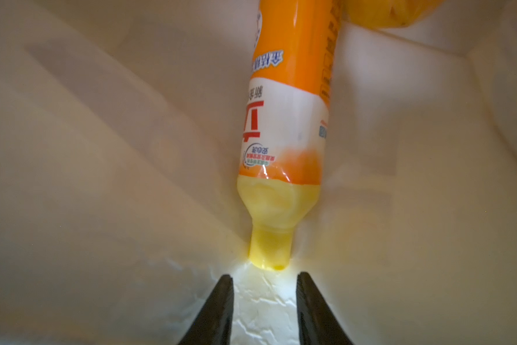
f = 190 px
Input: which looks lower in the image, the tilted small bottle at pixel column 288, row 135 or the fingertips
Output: The fingertips
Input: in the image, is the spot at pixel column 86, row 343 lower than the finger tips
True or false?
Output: True
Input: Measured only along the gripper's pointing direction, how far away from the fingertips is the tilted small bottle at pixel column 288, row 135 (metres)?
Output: 0.038
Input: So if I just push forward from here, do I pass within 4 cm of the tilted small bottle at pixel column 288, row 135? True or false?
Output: False
